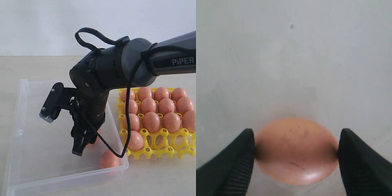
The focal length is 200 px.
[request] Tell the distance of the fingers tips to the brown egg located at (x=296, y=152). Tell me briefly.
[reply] roughly 0.011 metres
